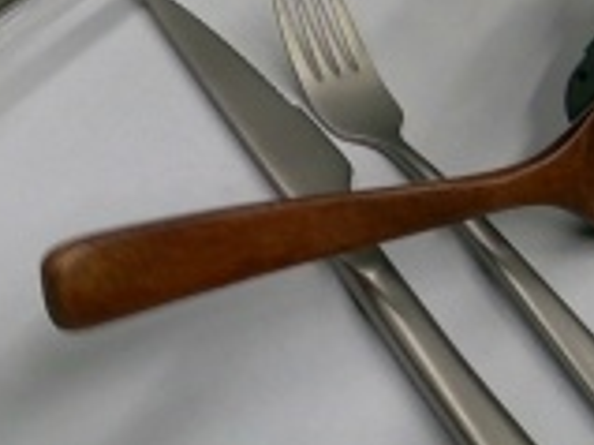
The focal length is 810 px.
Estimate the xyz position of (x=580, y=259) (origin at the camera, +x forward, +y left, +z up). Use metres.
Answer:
(0.197, -0.067, -0.009)

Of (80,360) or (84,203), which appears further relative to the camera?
(84,203)

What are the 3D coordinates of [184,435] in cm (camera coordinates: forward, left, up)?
(15.6, 2.2, -4.1)

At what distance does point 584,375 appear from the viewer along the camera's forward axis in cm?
17.0

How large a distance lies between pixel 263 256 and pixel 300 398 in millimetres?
33

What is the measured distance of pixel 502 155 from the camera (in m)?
0.220

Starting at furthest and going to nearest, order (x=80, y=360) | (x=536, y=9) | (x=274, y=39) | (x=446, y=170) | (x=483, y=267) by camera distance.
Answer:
(x=536, y=9) → (x=274, y=39) → (x=446, y=170) → (x=483, y=267) → (x=80, y=360)

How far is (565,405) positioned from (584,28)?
142 millimetres

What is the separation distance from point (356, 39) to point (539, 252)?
0.082 m

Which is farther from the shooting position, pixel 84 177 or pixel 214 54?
pixel 214 54

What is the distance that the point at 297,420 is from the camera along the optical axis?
0.161m

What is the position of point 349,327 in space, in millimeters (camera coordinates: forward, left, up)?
(177, -11, -23)

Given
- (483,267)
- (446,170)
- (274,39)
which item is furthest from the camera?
(274,39)

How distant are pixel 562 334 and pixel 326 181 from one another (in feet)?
0.211

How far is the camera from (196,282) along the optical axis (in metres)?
0.140

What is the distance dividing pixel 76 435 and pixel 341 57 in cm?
13.0

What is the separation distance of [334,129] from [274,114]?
0.053 feet

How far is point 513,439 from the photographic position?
15.7cm

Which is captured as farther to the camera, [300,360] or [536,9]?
[536,9]

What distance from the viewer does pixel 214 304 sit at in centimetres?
17.7

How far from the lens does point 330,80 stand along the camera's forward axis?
0.226m

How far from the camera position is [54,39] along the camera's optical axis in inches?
9.23

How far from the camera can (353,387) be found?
0.167 metres
